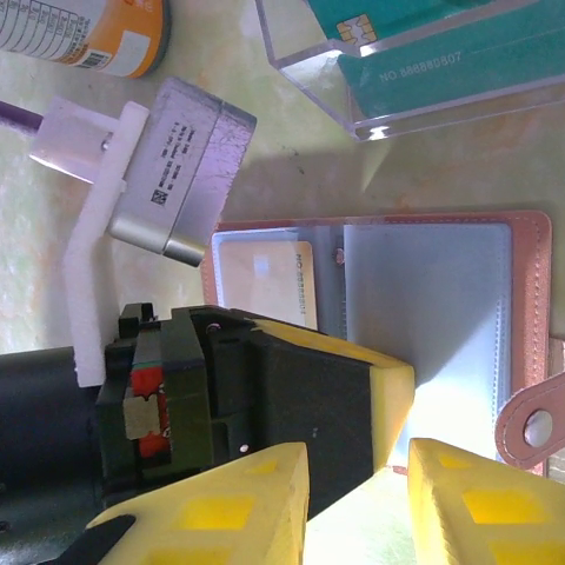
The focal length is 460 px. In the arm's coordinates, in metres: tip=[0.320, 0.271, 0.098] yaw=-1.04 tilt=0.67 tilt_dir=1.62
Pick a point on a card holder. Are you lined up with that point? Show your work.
Card holder: at (467, 276)
Spot straight below the gripper: (482, 364)
Offset right in the image: about -0.006 m
Offset up in the image: about 0.030 m
Image right, in the arm's axes = (cos(yaw), sin(yaw)) = (cos(-1.04), sin(-1.04)) = (0.506, -0.862)
Image up, in the arm's axes = (-sin(yaw), cos(yaw)) = (0.862, 0.506)
Move = offset right * image right + offset up * image up = -0.006 * (0.506, -0.862) + 0.030 * (0.862, 0.506) = (0.023, 0.020) m
Goal = tip + move = (0.320, 0.271) + (0.023, 0.020) = (0.343, 0.291) m
Distance to move = sqrt(0.023^2 + 0.020^2) = 0.030 m
Lined up (within 0.02 m)? 0.030 >= 0.02, so no
